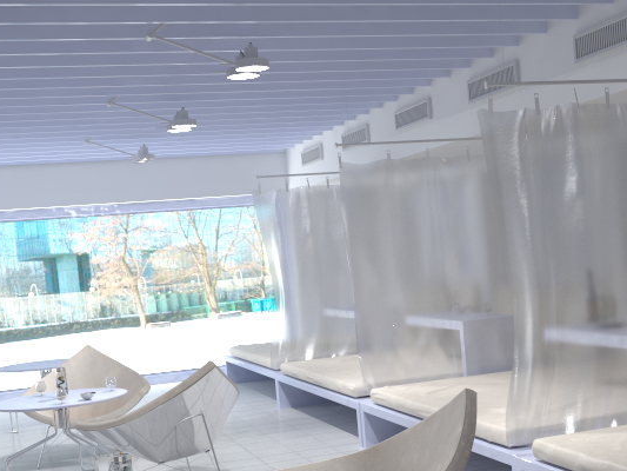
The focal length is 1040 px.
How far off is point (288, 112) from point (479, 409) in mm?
4186

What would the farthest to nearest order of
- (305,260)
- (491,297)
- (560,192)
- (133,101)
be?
(305,260) → (133,101) → (491,297) → (560,192)

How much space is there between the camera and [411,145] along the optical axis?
8278 mm

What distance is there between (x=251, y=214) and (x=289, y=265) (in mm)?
4680

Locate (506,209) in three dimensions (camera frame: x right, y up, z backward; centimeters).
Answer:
(87, 12, -470)

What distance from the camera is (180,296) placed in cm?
1326

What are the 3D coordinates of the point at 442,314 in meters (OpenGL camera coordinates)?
(0.87, -0.53, -6.96)

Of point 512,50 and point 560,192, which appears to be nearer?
point 560,192

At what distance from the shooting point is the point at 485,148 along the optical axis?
15.3 feet

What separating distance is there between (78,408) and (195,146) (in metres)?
4.01

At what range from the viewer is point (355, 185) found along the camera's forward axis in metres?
6.78

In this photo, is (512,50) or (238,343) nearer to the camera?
(512,50)

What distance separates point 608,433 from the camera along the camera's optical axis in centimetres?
443

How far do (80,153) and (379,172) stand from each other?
15.1ft

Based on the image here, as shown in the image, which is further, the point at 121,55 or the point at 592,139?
the point at 121,55

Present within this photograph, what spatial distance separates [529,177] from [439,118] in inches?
123

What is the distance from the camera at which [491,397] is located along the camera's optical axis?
5.77 meters

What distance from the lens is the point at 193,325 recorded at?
13286mm

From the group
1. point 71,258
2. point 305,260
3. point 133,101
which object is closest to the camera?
point 133,101

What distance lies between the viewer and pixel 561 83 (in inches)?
187

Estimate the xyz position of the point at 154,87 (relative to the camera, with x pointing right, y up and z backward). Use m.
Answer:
(-1.07, 0.99, -7.25)

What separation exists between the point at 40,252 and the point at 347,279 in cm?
519

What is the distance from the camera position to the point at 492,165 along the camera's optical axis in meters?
4.67
